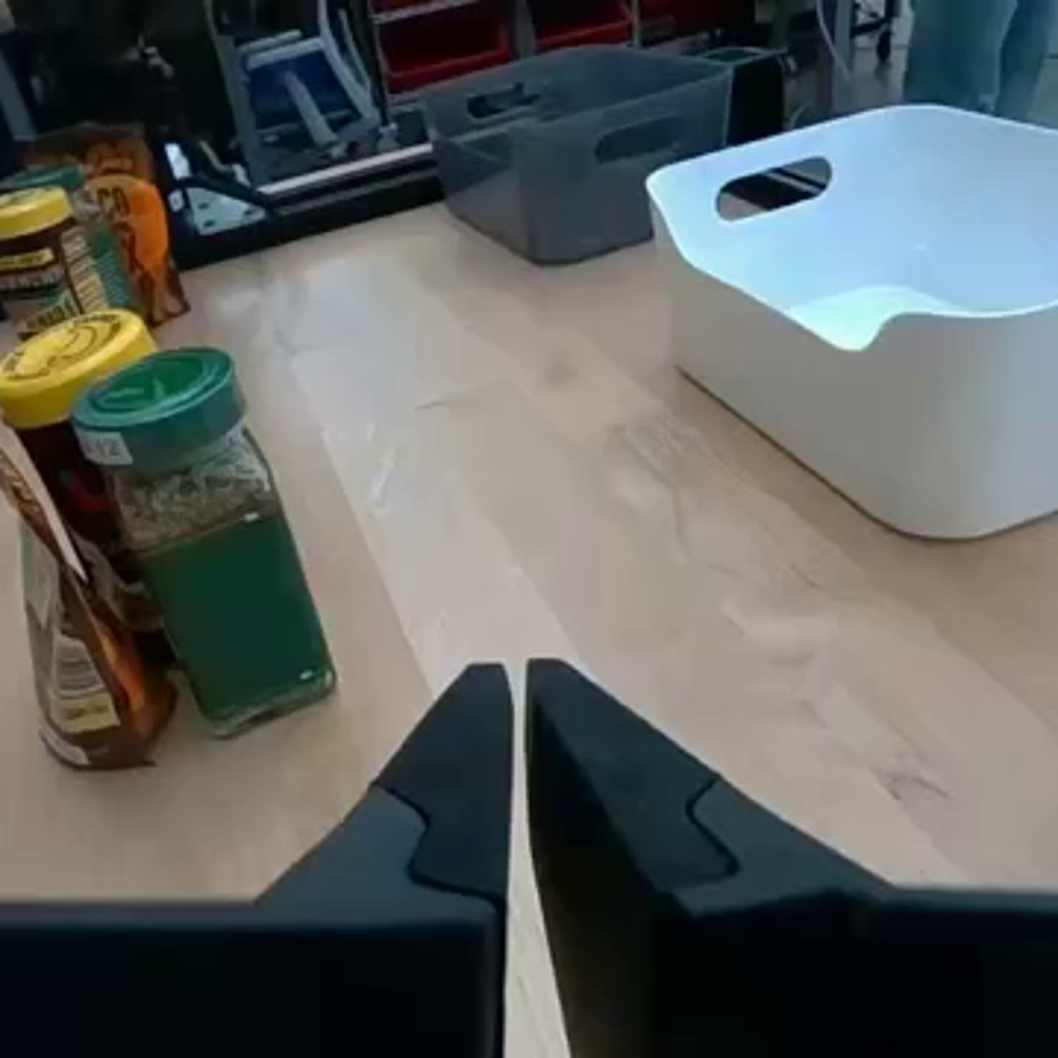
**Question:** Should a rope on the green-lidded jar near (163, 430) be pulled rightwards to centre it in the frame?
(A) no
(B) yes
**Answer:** B

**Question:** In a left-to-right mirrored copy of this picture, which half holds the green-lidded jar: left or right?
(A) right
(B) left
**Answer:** A

